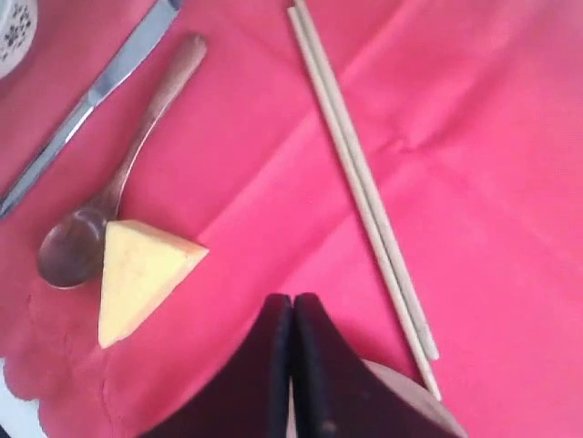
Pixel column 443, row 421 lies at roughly 224 mm from the camera.
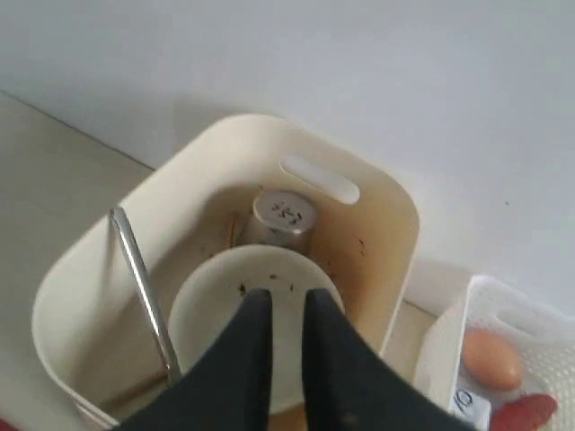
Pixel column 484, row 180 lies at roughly 322 mm from the camera.
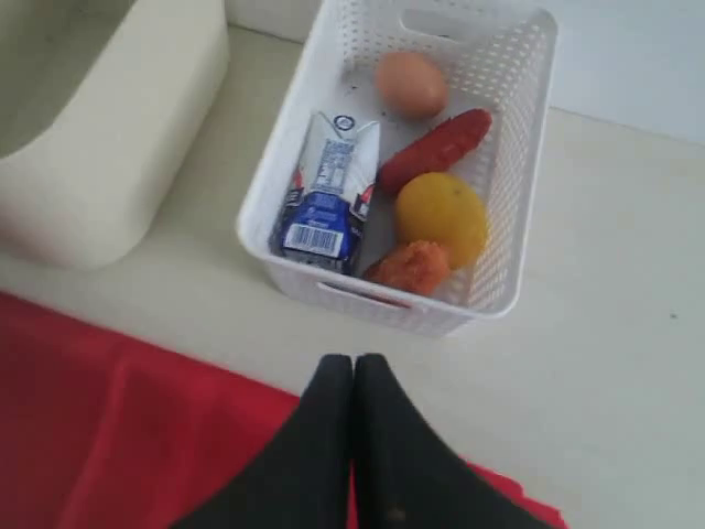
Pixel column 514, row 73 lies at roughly 381 mm from the camera.
